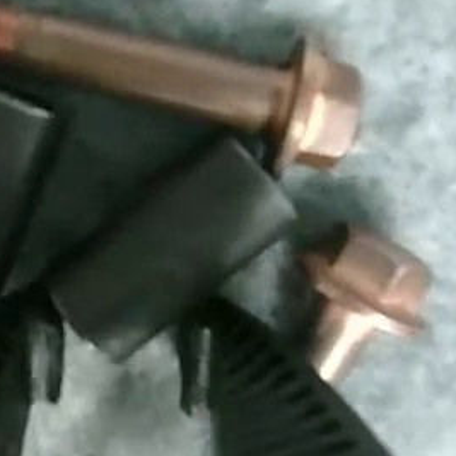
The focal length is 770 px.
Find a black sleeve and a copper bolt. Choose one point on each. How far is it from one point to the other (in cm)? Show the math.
Black sleeve: pixel (168, 246), depth ≈ 11.6 cm
Copper bolt: pixel (103, 64), depth ≈ 11.5 cm
Gap in the image plane ≈ 2.9 cm
Depth gap = 11.6 - 11.5 = 0.1 cm
Straight-line distance = √(gap in the image plane² + depth gap²) = √(2.9² + 0.1²) = 2.9 cm
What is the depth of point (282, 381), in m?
0.103
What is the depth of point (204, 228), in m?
0.116
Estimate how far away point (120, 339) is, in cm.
11.9
